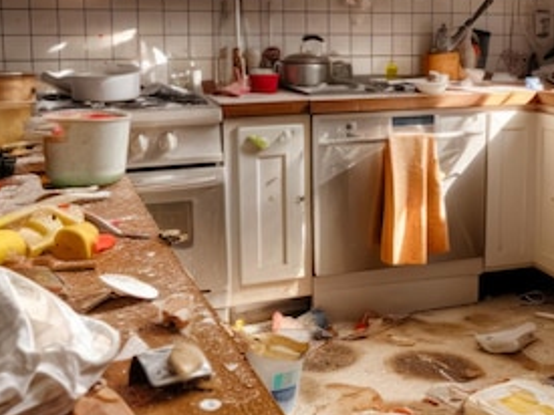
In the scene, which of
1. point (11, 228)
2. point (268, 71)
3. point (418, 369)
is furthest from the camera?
point (268, 71)

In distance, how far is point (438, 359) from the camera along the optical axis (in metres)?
3.25

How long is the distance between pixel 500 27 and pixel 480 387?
198 centimetres

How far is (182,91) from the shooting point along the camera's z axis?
3.69m

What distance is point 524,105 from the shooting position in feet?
12.3

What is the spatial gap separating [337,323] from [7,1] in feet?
5.78

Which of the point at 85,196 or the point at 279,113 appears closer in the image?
the point at 85,196

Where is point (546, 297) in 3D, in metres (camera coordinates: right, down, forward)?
(1.16, 0.38, 3.89)

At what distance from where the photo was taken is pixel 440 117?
143 inches

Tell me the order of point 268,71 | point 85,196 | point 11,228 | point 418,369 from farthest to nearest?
point 268,71 → point 418,369 → point 85,196 → point 11,228

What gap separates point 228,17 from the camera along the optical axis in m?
3.98

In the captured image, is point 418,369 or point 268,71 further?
point 268,71

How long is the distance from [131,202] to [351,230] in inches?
65.9

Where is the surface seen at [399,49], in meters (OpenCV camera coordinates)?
(0.55, -0.71, 4.21)

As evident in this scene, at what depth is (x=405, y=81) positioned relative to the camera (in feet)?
13.1

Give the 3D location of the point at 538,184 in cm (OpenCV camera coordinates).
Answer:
(109, -10, 381)

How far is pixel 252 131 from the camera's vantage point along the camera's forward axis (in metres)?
3.48

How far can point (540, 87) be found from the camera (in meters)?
3.79

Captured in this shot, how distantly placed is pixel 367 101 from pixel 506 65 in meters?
1.11

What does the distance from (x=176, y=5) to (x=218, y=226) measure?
103cm

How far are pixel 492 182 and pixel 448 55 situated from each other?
66cm

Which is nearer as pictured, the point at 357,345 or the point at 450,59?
the point at 357,345

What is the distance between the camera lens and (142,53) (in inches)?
154
